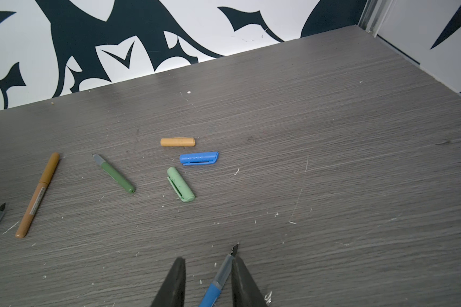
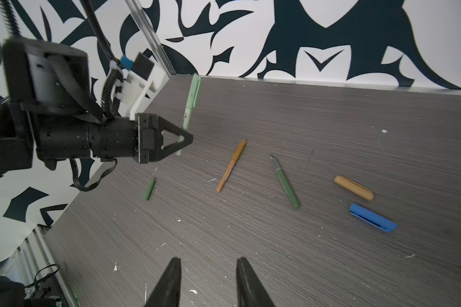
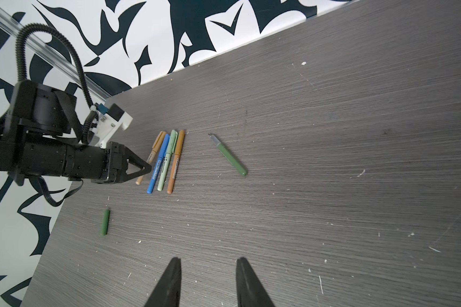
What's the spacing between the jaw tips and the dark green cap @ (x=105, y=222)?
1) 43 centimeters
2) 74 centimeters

1

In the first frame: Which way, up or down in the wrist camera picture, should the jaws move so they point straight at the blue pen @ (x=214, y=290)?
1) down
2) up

1

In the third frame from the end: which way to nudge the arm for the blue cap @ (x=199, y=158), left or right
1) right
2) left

2

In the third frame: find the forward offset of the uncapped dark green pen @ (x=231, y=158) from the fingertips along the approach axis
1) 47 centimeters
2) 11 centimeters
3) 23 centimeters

3

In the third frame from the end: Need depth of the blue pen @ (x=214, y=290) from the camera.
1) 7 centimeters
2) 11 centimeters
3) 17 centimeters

3

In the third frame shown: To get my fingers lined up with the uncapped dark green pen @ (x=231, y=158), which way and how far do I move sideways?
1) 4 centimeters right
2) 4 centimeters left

1

